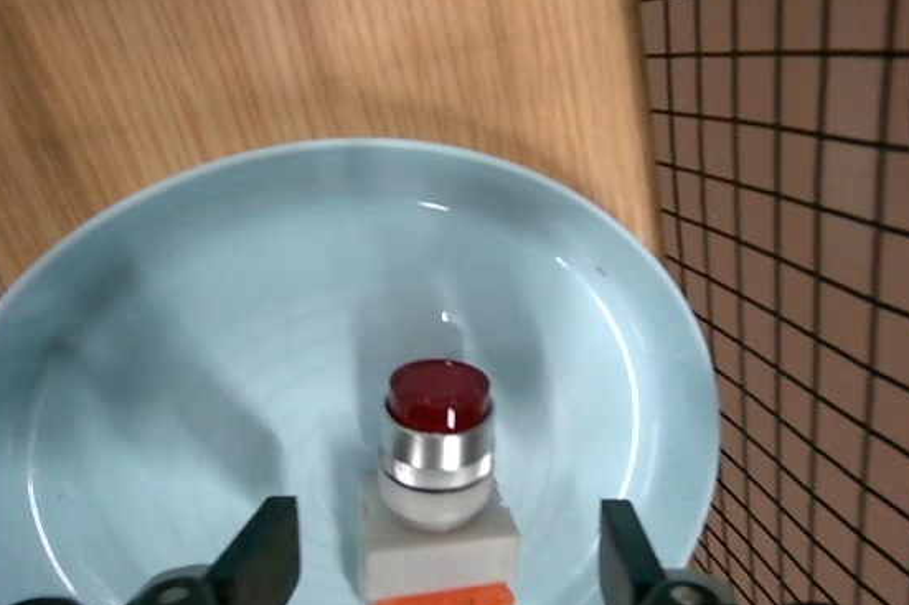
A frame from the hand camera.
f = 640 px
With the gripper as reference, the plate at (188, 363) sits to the left.
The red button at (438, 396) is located 4.3 cm from the end effector's fingertips.
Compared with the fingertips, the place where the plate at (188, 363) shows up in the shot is higher.
